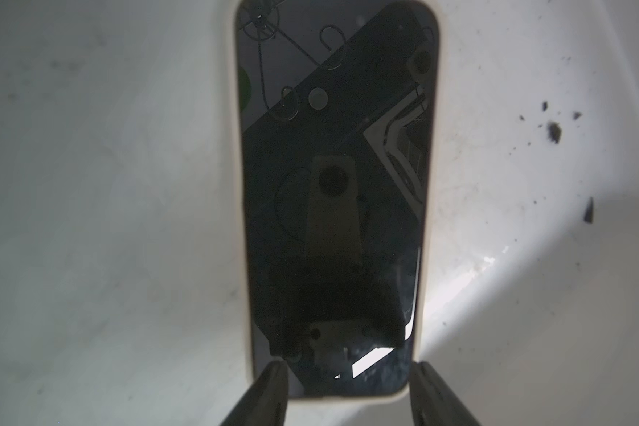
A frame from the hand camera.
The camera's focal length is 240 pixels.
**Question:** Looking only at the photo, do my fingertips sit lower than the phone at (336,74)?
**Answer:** yes

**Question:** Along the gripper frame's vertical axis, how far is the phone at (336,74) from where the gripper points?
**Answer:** up 9.4 centimeters

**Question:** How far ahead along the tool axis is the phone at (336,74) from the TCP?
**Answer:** 4.1 centimeters

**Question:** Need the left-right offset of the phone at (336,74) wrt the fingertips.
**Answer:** left 0.1 centimeters

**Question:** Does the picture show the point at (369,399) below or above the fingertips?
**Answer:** below

